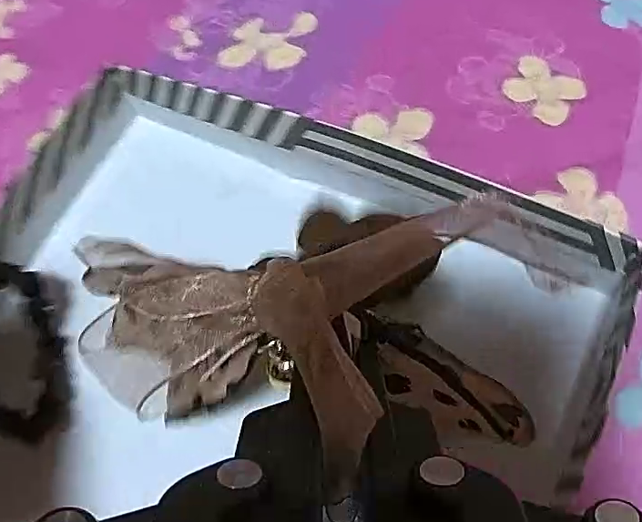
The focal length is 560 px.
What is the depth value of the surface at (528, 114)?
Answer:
22.2 cm
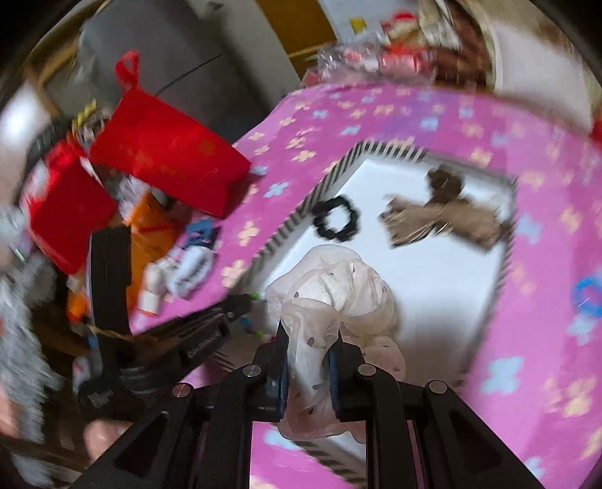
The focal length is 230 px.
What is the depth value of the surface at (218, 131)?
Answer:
101.8 cm
